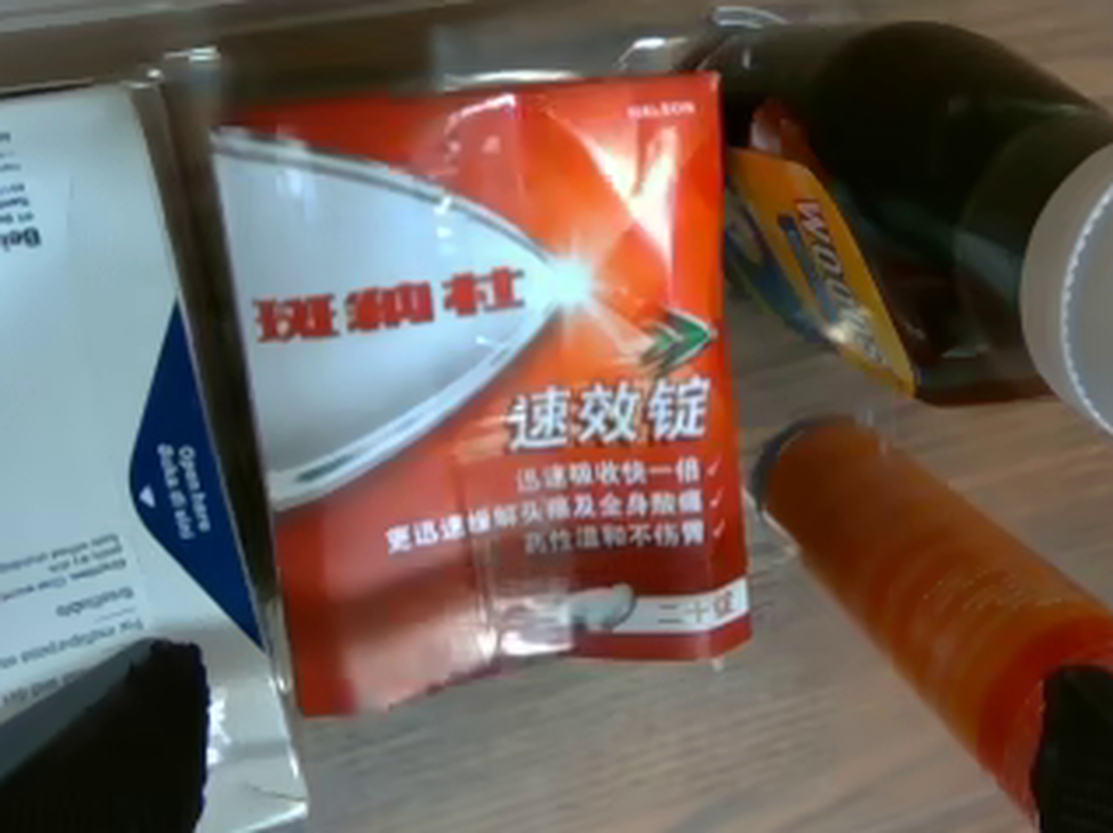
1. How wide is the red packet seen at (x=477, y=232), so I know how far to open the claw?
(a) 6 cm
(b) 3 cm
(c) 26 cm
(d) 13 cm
a
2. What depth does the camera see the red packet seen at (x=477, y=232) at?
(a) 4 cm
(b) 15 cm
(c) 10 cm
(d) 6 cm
b
